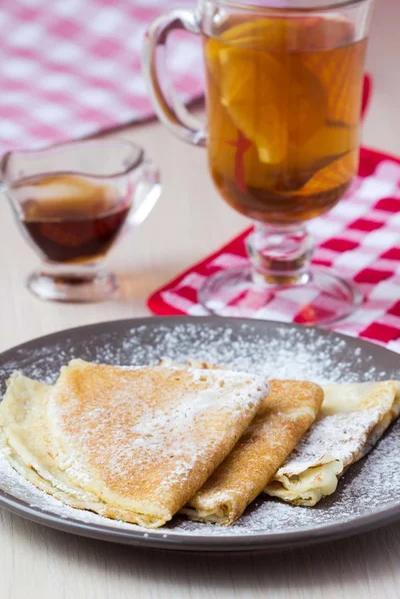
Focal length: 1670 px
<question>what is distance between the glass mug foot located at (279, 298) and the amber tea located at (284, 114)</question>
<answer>0.089 metres</answer>
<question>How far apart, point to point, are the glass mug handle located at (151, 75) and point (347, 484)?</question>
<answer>0.253 metres</answer>
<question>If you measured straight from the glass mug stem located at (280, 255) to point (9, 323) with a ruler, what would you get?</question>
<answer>0.124 metres</answer>
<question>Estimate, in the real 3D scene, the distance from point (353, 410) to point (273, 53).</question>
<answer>0.164 metres</answer>
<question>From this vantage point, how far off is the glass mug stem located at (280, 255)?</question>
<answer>0.746 metres</answer>
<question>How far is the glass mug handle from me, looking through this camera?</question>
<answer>0.748 metres</answer>
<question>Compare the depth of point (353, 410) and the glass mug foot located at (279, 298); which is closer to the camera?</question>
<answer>Point (353, 410)</answer>
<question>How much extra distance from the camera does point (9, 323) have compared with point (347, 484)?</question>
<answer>0.155 metres</answer>
